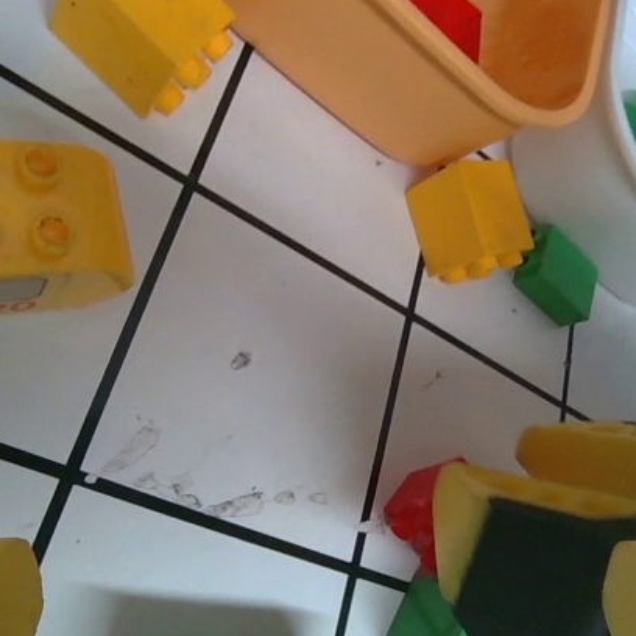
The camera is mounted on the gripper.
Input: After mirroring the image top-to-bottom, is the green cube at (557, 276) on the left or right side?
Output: Right.
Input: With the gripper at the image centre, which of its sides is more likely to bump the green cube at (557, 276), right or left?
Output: Right.
